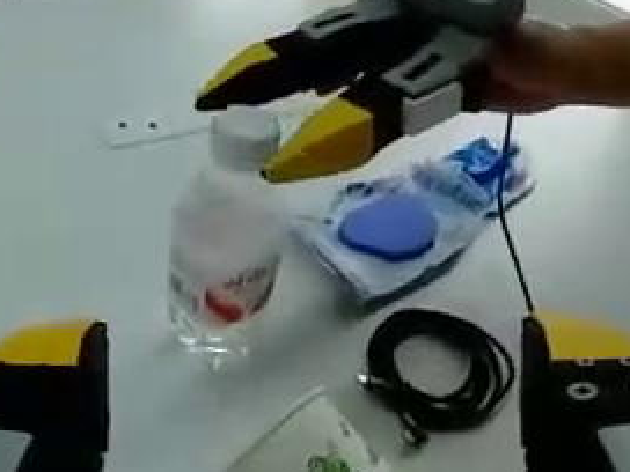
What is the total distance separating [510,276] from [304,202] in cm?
21.5

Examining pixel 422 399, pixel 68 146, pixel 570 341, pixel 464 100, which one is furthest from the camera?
pixel 68 146

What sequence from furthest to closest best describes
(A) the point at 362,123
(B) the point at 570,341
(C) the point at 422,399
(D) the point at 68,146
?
(D) the point at 68,146 → (C) the point at 422,399 → (A) the point at 362,123 → (B) the point at 570,341

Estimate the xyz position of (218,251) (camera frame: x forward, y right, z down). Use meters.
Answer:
(0.236, -0.047, 0.008)

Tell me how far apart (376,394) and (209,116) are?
1.239 ft

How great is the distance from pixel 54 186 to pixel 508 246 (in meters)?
0.449

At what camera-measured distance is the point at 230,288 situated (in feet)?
0.817

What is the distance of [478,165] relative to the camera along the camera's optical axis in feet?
1.831

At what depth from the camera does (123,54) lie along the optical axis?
633mm

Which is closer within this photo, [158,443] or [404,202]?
[158,443]

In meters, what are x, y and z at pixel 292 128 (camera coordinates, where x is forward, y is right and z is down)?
(0.582, -0.027, -0.130)

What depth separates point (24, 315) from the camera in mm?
295

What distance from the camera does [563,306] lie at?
0.429 meters

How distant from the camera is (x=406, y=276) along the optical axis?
0.409m

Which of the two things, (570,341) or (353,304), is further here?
(353,304)

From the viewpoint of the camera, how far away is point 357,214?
459mm

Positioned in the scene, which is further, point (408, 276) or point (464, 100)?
point (408, 276)

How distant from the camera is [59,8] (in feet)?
2.375

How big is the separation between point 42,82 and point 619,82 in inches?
24.00

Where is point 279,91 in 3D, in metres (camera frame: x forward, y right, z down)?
(0.242, -0.019, -0.074)

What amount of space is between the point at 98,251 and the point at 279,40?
0.228 meters

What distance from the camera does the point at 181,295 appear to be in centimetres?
26.6

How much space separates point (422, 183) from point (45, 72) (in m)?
0.495
